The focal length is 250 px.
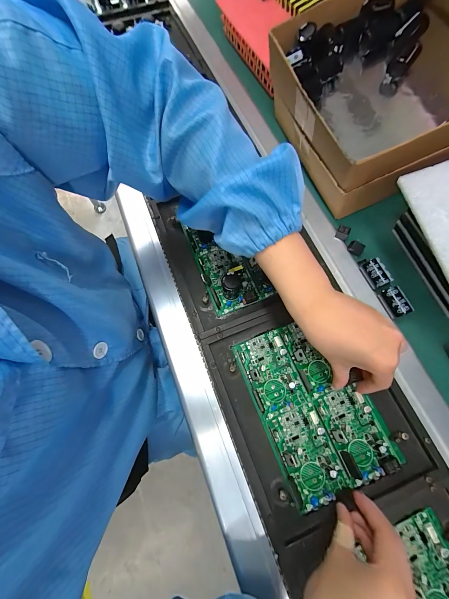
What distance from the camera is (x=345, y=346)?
25.1 cm

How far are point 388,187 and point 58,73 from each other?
1.436 feet

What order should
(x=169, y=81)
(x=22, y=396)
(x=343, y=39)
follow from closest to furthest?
(x=22, y=396), (x=169, y=81), (x=343, y=39)

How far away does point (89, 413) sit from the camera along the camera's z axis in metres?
0.27

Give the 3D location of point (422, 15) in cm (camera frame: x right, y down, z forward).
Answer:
(30.4, -43.6, 38.9)

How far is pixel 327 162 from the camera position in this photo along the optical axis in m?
0.38

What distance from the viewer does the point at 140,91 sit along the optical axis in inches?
8.45

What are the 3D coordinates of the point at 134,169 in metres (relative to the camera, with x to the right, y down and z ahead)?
(-0.082, -0.119, 0.231)

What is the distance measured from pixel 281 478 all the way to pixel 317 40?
25.81 inches

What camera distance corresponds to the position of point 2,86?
0.16 m

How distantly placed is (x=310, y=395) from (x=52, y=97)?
40.6 centimetres

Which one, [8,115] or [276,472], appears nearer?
[8,115]

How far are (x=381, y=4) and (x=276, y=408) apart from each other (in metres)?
0.66

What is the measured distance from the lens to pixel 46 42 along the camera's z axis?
0.552 ft

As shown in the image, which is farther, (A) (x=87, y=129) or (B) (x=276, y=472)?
(B) (x=276, y=472)

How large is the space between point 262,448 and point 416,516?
0.643ft

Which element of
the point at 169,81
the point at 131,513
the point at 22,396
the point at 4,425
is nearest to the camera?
the point at 4,425

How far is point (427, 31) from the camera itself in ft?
1.30

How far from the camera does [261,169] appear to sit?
22.5 cm

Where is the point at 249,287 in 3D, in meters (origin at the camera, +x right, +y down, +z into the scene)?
(0.040, -0.018, 0.403)

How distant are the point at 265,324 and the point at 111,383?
0.23 metres

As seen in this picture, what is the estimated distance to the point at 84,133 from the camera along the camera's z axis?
0.20 m
